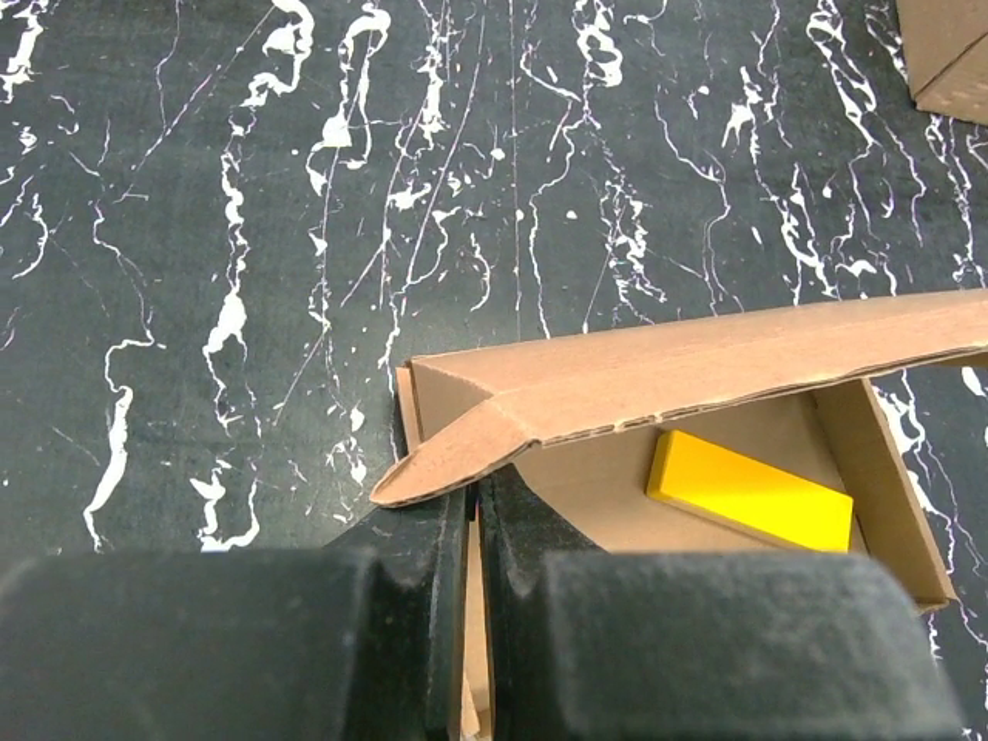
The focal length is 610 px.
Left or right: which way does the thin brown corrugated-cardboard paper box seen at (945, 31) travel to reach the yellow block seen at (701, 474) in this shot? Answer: left
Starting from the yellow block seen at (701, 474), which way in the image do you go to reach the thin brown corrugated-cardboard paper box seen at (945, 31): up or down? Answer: up
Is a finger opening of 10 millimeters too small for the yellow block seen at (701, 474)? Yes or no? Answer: yes
